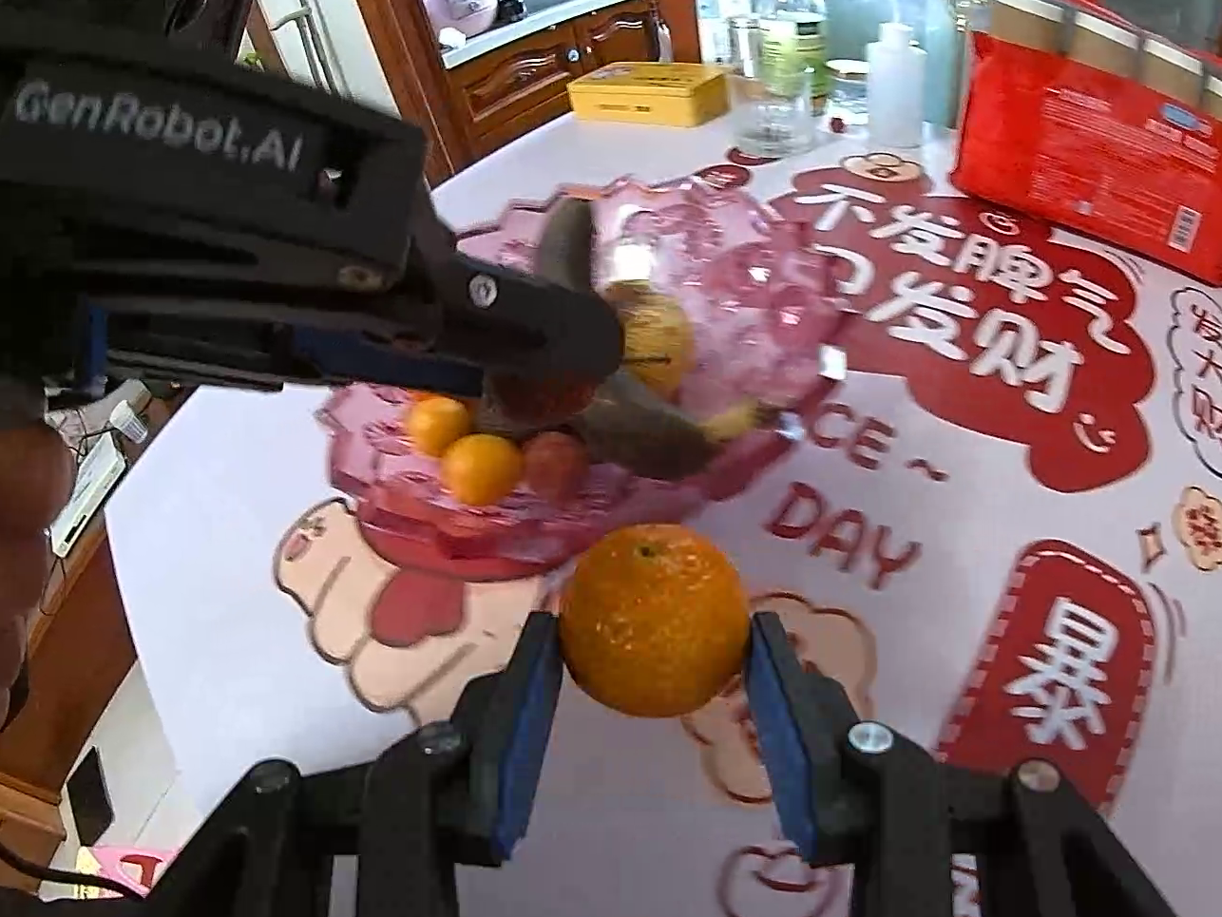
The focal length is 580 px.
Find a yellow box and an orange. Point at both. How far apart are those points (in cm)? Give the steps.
Yellow box: at (652, 93), depth: about 54.2 cm
Orange: at (652, 608), depth: about 11.2 cm
Offset in the image plane: about 44.7 cm
Depth offset = 54.2 - 11.2 = 43.0 cm
Distance = sqrt(offset in the image plane^2 + depth offset^2) = sqrt(44.7^2 + 43.0^2) = 62.0 cm
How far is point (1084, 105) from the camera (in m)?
0.28
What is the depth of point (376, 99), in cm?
109.1
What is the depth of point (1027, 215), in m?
0.39
